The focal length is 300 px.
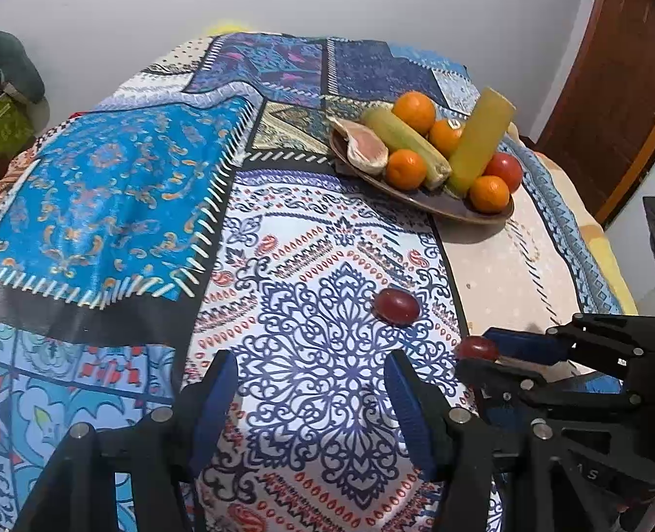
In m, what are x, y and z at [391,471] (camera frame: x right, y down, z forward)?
(0.032, 0.098, 0.118)

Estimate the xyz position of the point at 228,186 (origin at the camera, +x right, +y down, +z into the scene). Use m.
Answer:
(-0.079, -0.065, 0.227)

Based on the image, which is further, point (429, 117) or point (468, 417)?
point (429, 117)

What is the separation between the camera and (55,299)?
144mm

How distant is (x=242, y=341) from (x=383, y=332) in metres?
0.081

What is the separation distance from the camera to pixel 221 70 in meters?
0.338

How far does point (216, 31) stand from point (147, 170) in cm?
115.6

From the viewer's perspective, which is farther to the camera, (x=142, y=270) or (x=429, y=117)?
(x=429, y=117)

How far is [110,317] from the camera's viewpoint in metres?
0.149

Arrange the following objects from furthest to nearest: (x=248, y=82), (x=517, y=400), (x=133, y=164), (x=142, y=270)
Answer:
1. (x=248, y=82)
2. (x=133, y=164)
3. (x=142, y=270)
4. (x=517, y=400)

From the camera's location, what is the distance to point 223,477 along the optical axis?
96mm

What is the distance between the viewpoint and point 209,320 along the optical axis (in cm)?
15.5

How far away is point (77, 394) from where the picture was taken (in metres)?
0.119

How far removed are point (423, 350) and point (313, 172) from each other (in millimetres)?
168

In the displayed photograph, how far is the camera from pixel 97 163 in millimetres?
187

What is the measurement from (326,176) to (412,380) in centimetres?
19.6

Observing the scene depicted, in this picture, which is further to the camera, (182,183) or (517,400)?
(182,183)

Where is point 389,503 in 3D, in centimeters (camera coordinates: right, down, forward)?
(3.1, 10.9, 10.5)

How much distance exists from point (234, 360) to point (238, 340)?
1.73 inches

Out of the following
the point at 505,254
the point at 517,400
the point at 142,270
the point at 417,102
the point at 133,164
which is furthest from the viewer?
the point at 417,102

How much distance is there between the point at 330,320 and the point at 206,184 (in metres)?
0.140

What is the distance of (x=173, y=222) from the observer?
0.196 meters

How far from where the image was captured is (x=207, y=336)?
147 millimetres
